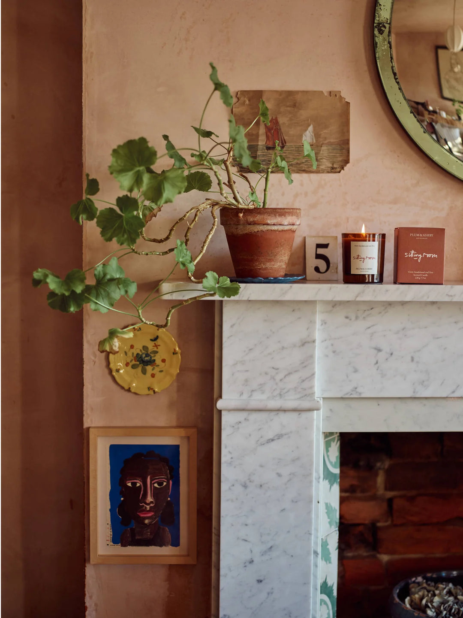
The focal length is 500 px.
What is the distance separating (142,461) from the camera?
46.6 inches

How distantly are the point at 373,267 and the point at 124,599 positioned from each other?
3.15ft

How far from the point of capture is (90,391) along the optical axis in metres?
1.18

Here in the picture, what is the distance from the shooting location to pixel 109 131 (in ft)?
3.79

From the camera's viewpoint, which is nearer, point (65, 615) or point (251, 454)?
point (251, 454)

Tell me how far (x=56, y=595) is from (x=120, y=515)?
406mm

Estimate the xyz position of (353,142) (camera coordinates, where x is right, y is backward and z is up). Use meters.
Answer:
(0.29, -1.18, 0.39)

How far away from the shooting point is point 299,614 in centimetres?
112

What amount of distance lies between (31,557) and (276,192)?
1165mm

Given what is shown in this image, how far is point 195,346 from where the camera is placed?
3.89 ft

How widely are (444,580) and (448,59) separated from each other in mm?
1329

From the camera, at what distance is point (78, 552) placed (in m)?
1.37

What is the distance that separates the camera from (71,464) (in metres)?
1.36

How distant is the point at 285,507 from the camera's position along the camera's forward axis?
1.11m

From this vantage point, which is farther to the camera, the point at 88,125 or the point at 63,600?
the point at 63,600

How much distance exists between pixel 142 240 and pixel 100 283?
0.27 m

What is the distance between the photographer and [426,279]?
1.06 m

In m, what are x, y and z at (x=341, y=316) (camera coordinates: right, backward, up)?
(0.24, -1.11, -0.02)

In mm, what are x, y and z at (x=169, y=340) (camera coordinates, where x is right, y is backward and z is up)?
(-146, -1173, -74)

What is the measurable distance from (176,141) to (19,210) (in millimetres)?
485
